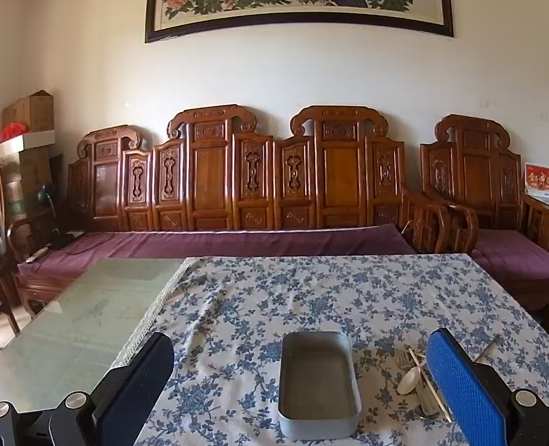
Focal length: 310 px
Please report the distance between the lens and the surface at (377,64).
59.0 inches

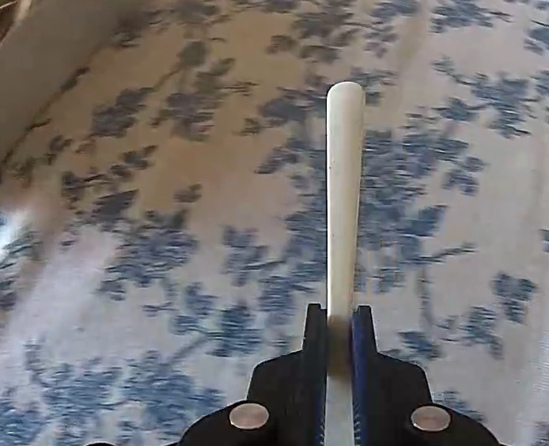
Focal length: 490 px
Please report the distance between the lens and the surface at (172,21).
11.2 inches

